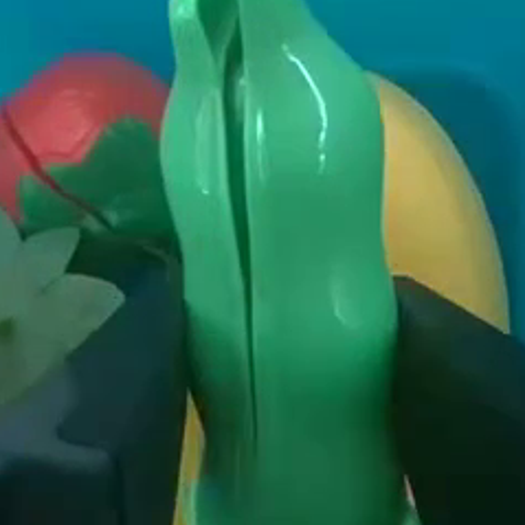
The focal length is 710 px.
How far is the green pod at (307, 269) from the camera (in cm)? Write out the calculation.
Physical size ≈ 2.5 cm
Opposite edges: (184, 279), (386, 263)
Size in the image = √((386 - 184)² + (279 - 263)²) = 203 px
Distance = focal length × physical size / size in the image = 710 × 2.5 / 203 = 8.7 cm
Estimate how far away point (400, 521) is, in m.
0.09
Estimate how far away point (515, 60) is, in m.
0.12
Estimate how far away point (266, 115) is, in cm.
8.5
